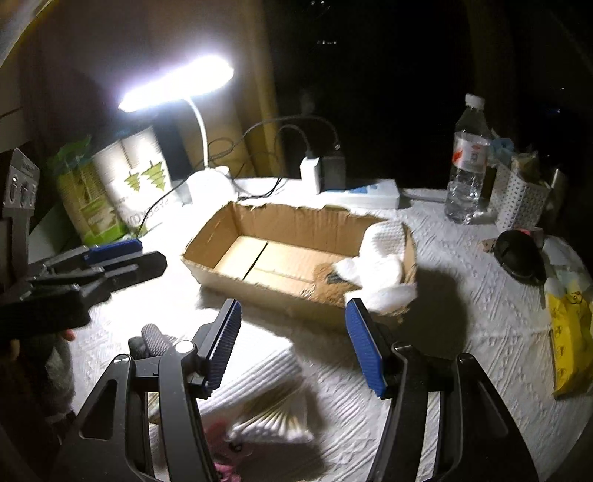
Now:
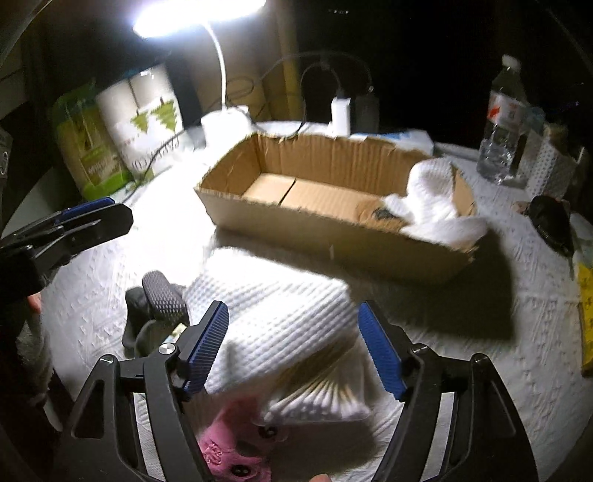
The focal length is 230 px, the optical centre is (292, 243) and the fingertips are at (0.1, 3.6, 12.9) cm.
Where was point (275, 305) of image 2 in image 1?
[237, 359]
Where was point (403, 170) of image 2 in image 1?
[358, 233]
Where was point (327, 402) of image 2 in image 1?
[275, 427]
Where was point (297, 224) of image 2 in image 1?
[258, 293]
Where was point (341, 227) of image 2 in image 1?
[289, 297]
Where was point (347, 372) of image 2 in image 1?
[295, 406]
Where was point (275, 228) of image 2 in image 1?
[244, 293]
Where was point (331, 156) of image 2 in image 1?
[296, 222]
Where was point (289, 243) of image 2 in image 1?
[258, 303]
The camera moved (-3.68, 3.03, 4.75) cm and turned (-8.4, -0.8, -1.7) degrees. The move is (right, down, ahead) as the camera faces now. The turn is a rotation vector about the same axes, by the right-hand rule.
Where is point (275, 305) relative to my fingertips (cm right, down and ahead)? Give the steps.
Same point in image 1: (237, 359)
Lens distortion: too large to triangulate
Depth ≈ 14.3 cm
Right of the camera ≈ -1.1 cm
Down from the camera ≈ 4.0 cm
Offset = (right, down, depth) - fingertips = (-1.1, 4.0, 14.3) - (0.1, 3.6, 12.9) = (-1.2, 0.4, 1.4) cm
Would the fingertips close on that exact spot? maybe
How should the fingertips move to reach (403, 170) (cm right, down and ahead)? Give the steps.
Same point in image 1: (358, 233)
Lens distortion: too large to triangulate
Depth ≈ 23.0 cm
Right of the camera ≈ 12.5 cm
Down from the camera ≈ -8.2 cm
Offset = (right, down, depth) - fingertips = (12.5, -8.2, 23.0) - (0.1, 3.6, 12.9) = (12.4, -11.8, 10.1) cm
Would the fingertips close on that exact spot? no
